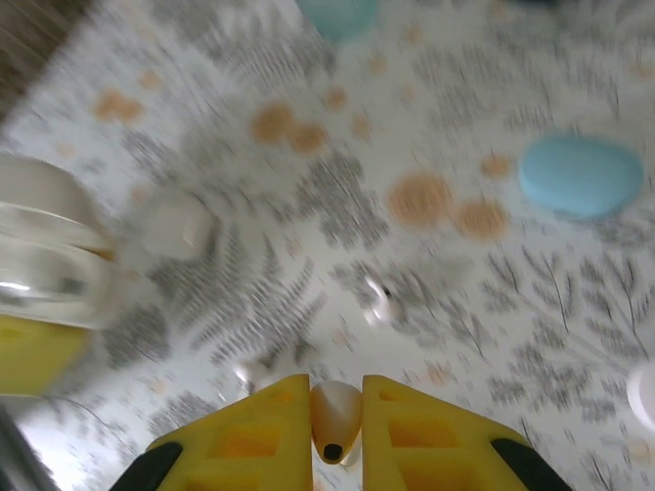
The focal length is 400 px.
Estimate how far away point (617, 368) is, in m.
0.200
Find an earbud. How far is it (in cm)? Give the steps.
Location: (335, 399)
Edge pixels: (336, 381), (336, 463)
Size in the image = 463 − 381 = 82 px
Real size ≈ 1.6 cm
Distance = focal length × real size ÷ size in the image = 400 × 1.6 ÷ 82 = 7.8 cm
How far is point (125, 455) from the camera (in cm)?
28.0
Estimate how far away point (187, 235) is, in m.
0.304
